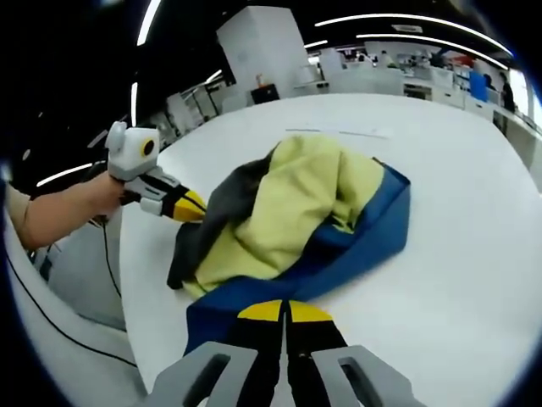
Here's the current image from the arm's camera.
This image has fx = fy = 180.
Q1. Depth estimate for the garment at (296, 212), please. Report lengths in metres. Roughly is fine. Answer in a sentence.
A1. The garment at (296, 212) has a depth from the camera of 0.16 m.

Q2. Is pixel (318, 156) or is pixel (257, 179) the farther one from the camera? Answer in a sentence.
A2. Of pixel (318, 156) and pixel (257, 179), the camera is farther from pixel (257, 179).

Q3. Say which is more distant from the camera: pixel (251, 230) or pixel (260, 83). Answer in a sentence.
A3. When pixel (251, 230) and pixel (260, 83) are compared by camera distance, the farther is pixel (260, 83).

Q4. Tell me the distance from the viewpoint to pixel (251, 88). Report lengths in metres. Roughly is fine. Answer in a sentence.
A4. Pixel (251, 88) sits 2.59 m from the camera.

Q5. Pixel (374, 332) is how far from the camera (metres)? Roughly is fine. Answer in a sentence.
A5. The camera sees pixel (374, 332) at a depth of 0.10 m.

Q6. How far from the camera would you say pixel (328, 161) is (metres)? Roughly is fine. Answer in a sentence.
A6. The distance between the lens and pixel (328, 161) is 0.17 m.

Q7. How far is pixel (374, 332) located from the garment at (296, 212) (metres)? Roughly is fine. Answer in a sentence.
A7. Between pixel (374, 332) and the garment at (296, 212), the distance is 0.12 m.

